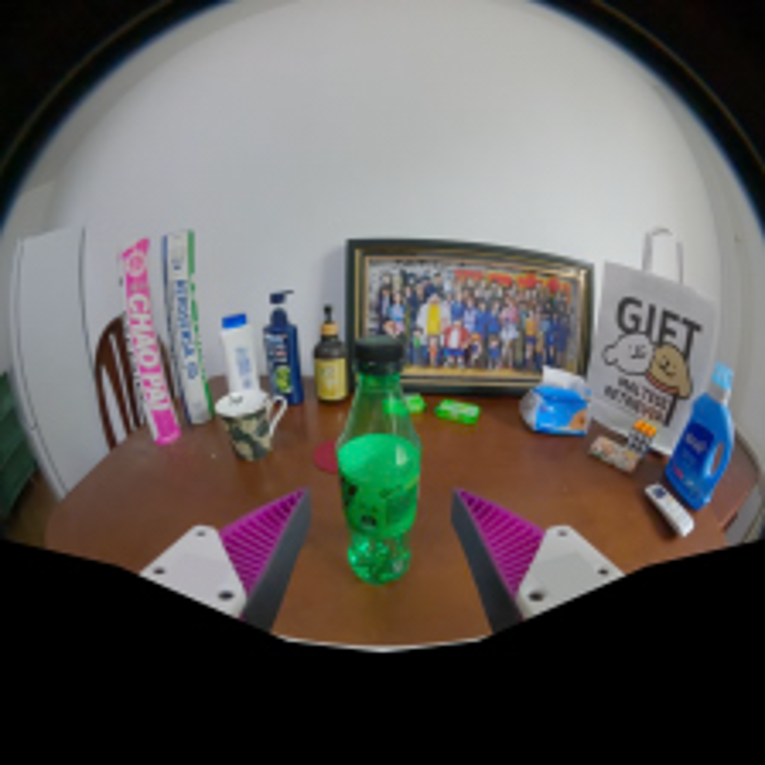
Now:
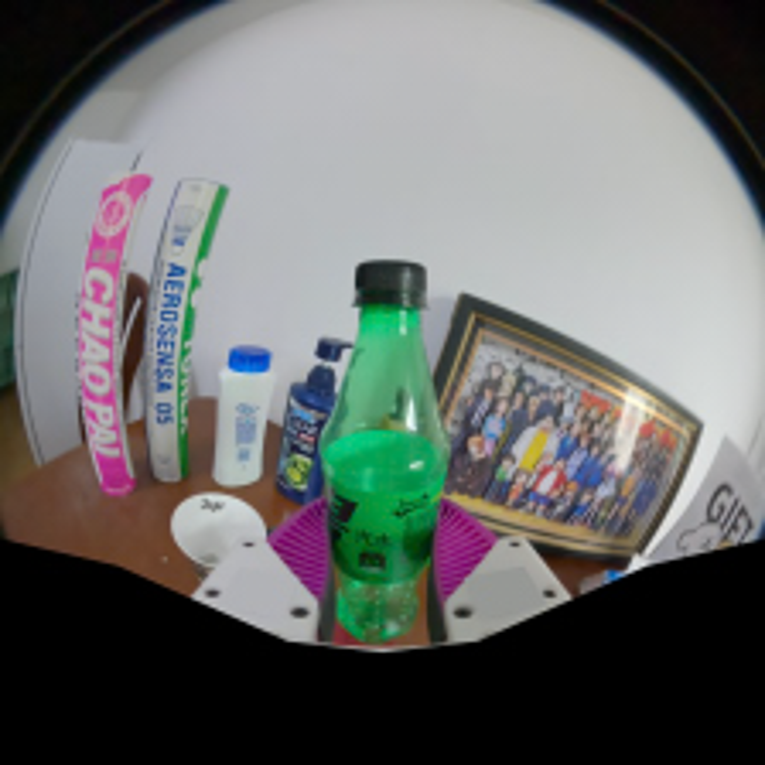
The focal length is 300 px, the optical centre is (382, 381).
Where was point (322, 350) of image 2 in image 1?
[274, 298]
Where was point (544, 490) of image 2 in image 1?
[454, 344]
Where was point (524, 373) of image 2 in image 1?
[406, 273]
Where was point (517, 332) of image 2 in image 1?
[390, 249]
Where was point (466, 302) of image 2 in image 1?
[352, 244]
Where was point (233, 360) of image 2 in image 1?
[225, 323]
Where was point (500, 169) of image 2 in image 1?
[353, 150]
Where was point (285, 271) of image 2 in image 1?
[237, 269]
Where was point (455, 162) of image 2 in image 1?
[322, 158]
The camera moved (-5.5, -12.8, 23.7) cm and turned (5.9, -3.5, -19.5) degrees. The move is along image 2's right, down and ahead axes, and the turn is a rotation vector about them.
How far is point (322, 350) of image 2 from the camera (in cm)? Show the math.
Match in image 1: (274, 298)
Lens distortion: too large to triangulate
Depth by eye ≈ 35.1 cm
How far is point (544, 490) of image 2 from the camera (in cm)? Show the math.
Match in image 1: (454, 344)
Lens distortion: too large to triangulate
Depth by eye ≈ 41.6 cm
